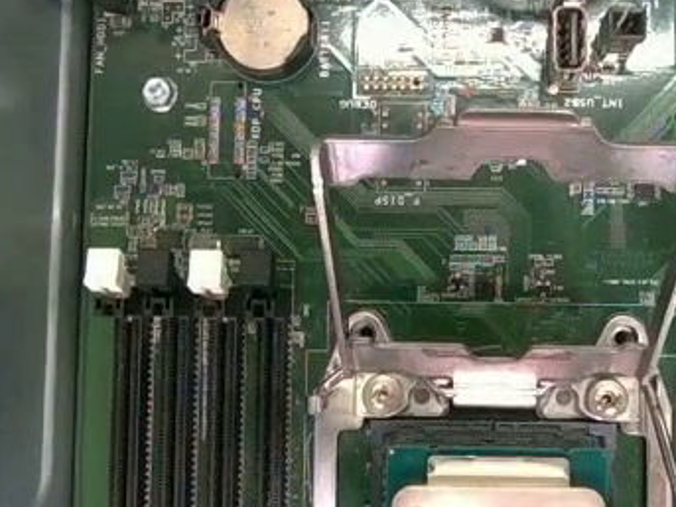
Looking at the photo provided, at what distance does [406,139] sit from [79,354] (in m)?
0.084

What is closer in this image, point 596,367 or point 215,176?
point 596,367

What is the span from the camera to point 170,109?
18.0 cm

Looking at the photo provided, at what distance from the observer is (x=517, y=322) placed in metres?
0.165

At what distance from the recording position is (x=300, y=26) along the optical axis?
0.560 feet

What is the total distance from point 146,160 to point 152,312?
0.115 feet

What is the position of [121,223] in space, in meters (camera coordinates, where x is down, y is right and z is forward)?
(-0.006, -0.047, 0.179)

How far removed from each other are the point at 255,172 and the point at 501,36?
6.2cm

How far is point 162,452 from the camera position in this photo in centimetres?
17.2

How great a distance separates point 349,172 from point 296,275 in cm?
2.5

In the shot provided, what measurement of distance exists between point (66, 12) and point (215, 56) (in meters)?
0.032

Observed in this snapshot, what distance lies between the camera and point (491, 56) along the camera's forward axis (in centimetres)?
17.0

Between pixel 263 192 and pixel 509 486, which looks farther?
pixel 263 192

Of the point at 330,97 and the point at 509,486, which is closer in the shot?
the point at 509,486

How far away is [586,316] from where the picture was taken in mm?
162

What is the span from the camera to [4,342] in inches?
6.22

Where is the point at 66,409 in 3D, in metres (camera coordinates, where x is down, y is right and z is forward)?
(0.033, -0.057, 0.175)

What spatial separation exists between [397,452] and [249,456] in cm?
3.3

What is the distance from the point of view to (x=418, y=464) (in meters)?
0.156

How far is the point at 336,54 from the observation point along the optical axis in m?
0.175

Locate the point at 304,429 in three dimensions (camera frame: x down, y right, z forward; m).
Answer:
(0.037, -0.007, 0.168)
